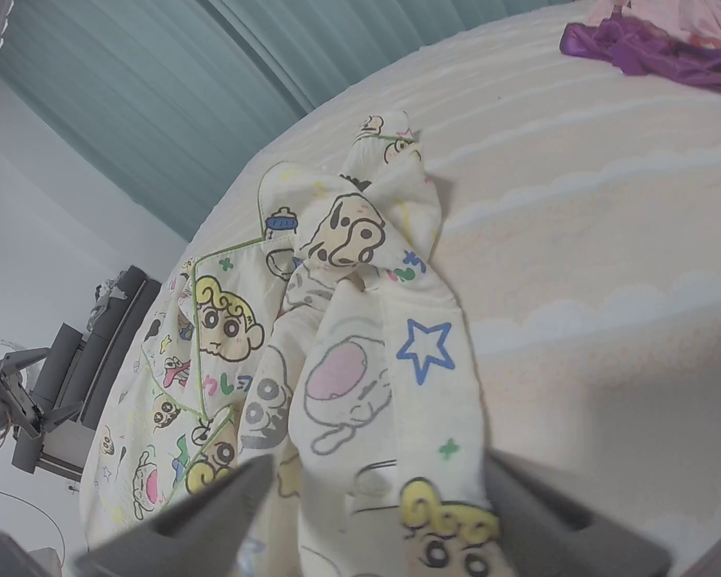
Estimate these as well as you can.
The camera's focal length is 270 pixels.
Prompt: Need the farther of the spot at x=314, y=308 and the spot at x=202, y=108 from the camera. Answer in JSON.
Response: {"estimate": "spot at x=202, y=108"}

Prompt: Tell me how far into the scene the spot at x=254, y=165 sits, measured from the camera. (in millimetres) Answer in JSON.
Response: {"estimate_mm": 910}

Prompt: The spot at x=359, y=292 and the spot at x=314, y=308: distance (millimetres)? Answer in JSON.
Response: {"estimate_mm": 30}

Prompt: Guess how far the spot at x=147, y=200 is from the lens. (in millimetres) Answer in JSON.
Response: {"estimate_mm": 1778}

Prompt: Can you tell if the spot at x=214, y=102 is closer to the camera than the spot at x=267, y=181? Answer in JSON.
Response: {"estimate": false}

Prompt: Work out how far the spot at x=359, y=292 is from the camera's viewpoint. (in millimetres) Answer in JSON.
Response: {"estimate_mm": 130}

